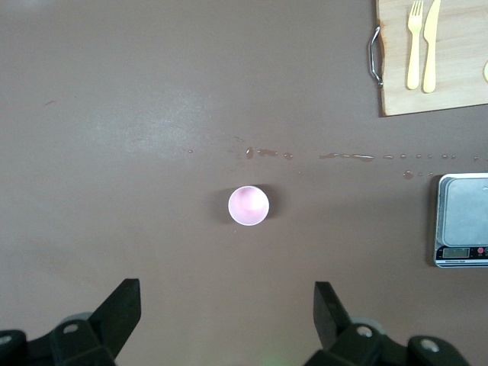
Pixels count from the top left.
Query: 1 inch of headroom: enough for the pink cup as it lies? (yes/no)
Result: No.
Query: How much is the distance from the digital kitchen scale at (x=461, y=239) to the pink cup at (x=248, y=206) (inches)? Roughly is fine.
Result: 18
